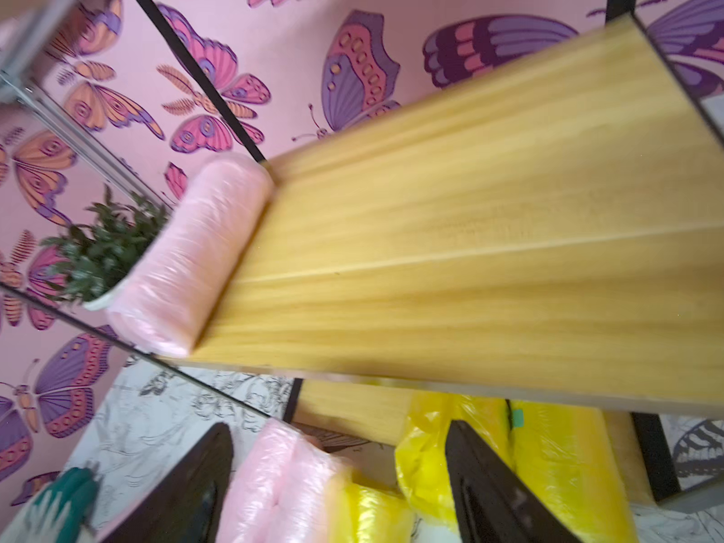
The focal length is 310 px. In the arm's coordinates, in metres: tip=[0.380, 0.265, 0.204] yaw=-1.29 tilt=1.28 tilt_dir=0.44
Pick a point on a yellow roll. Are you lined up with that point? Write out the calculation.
Yellow roll: pixel (569, 469)
Going straight down, the gripper lands at: (454, 512)
Gap right in the image ~ 0.067 m
Gap up in the image ~ 0.014 m
Image right, in the arm's axes = (cos(yaw), sin(yaw)) = (cos(-1.29), sin(-1.29)) = (0.277, -0.961)
Image up, in the arm's axes = (-sin(yaw), cos(yaw)) = (0.961, 0.277)
Move = gap right * image right + gap up * image up = 0.067 * (0.277, -0.961) + 0.014 * (0.961, 0.277) = (0.032, -0.061) m
Goal = tip + move = (0.380, 0.265) + (0.032, -0.061) = (0.412, 0.204) m
Distance to move = sqrt(0.032**2 + (-0.061)**2) = 0.069 m
Lined up (within 0.02 m)? 0.069 >= 0.02, so no
